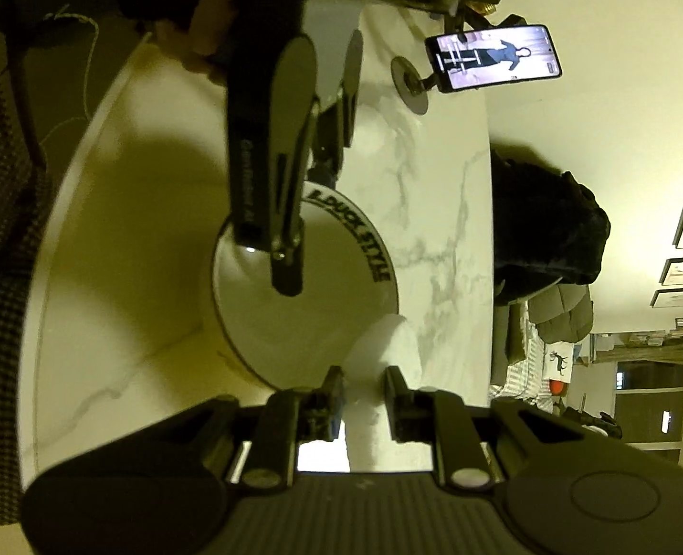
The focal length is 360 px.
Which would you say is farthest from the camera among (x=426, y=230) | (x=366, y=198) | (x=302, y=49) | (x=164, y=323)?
(x=426, y=230)

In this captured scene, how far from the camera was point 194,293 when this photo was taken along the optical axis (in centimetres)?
21.5

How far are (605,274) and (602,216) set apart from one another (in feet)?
4.479

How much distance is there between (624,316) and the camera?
2.694 m

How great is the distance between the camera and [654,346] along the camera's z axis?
9.807 ft

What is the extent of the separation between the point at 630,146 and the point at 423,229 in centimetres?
117.3

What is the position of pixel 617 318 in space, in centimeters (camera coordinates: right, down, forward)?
(278.0, 40.3, 277.9)

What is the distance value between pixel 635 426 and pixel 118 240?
503.9cm

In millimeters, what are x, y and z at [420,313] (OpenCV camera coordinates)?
(90, 40, 397)

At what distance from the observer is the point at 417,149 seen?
0.427 m

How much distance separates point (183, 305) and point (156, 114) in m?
0.127

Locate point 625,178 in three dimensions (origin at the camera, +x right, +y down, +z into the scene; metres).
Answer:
(1.175, -0.429, 1.093)

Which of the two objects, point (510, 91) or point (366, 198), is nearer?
point (366, 198)

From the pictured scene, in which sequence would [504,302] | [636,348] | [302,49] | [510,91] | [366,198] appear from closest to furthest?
[302,49] < [366,198] < [510,91] < [504,302] < [636,348]

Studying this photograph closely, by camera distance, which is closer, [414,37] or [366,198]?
[366,198]

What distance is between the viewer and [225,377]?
0.739 ft

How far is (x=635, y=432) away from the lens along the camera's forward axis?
9.707ft

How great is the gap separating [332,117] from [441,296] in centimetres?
29.4

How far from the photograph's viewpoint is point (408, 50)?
43.8 cm

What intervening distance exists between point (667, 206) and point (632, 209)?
0.641 feet

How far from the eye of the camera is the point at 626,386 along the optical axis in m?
3.227

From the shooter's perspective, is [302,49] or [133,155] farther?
[133,155]

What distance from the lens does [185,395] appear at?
7.92 inches
